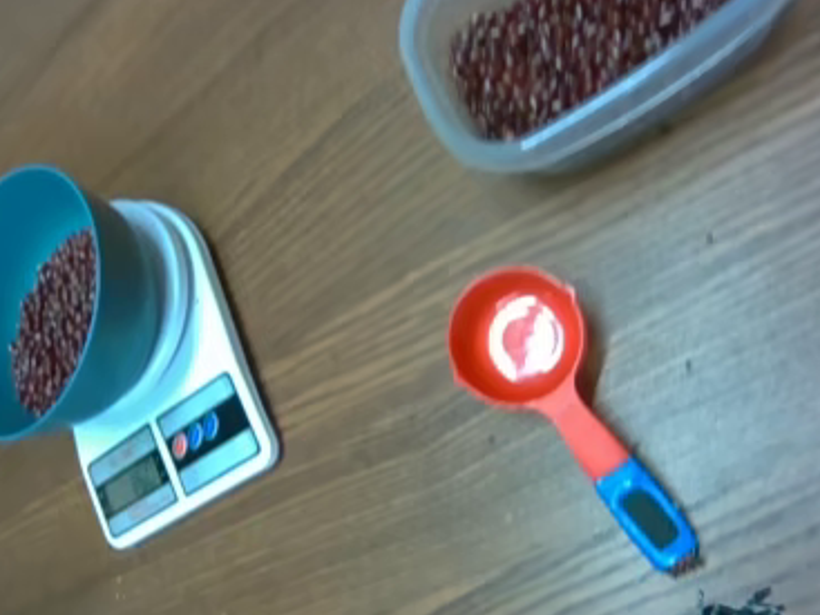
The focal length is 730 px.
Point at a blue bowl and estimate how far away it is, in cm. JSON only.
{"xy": [36, 209], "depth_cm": 47.9}
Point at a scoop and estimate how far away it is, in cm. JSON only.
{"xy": [517, 323], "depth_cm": 34.7}
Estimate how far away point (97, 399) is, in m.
0.432
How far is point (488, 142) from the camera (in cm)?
30.9
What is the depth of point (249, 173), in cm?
48.2
